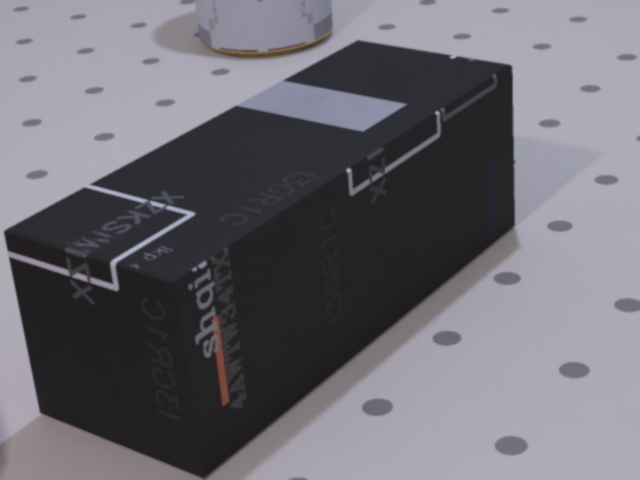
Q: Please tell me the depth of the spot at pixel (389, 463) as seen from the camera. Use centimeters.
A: 41.9 centimeters
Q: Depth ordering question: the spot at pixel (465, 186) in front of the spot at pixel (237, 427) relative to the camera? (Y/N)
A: N
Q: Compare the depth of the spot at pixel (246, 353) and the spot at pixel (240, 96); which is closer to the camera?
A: The spot at pixel (246, 353)
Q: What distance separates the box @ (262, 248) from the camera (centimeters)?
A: 41.7 centimeters
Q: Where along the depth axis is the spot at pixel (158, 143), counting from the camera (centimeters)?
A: 65.5 centimeters
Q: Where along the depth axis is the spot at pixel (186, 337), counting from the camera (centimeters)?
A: 39.7 centimeters
